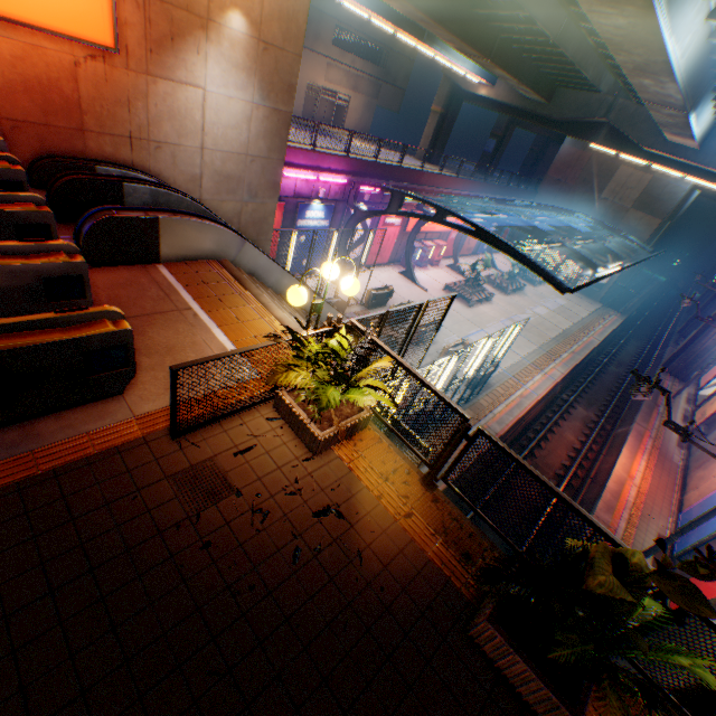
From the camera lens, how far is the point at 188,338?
611 cm

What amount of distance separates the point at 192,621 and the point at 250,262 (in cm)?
778

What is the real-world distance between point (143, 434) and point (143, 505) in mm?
961

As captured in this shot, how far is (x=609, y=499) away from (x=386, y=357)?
1566cm

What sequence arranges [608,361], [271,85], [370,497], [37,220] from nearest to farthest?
1. [370,497]
2. [37,220]
3. [271,85]
4. [608,361]

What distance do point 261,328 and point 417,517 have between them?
4.37 m

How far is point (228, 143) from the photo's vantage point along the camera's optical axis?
1132 cm

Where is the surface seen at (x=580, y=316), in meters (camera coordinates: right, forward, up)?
(20.92, 33.72, 3.95)

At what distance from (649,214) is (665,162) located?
9.47m

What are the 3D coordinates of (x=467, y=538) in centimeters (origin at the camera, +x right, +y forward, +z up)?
(143, 468, -236)

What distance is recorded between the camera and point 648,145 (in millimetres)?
25984

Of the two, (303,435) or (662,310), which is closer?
(303,435)

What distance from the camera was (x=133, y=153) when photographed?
387 inches

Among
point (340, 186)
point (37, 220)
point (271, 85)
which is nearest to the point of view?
point (37, 220)

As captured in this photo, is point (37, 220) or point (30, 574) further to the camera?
point (37, 220)

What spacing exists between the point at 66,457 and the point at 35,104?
8892mm

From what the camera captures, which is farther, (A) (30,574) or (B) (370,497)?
(B) (370,497)

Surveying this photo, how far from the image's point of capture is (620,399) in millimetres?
25312

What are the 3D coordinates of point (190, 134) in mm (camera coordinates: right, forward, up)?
(-4891, 10469, 6527)

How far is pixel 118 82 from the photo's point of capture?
28.7ft

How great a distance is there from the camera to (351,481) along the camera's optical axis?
485cm

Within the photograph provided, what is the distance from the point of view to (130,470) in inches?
161

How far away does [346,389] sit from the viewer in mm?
5078
